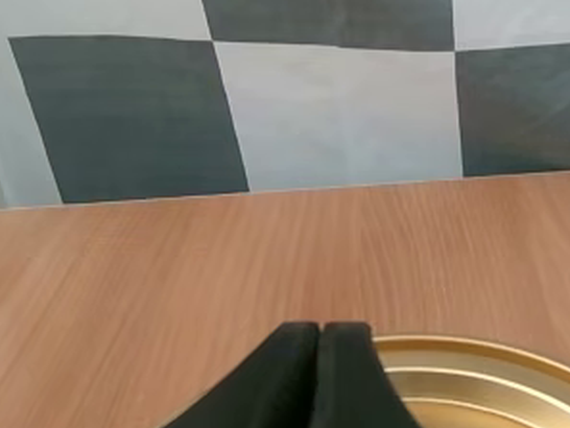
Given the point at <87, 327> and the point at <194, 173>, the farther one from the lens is the point at <194, 173>.
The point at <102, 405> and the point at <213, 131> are 229 mm apart.
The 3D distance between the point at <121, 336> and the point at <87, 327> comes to 22 mm.
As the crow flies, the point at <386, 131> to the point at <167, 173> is 172 mm.
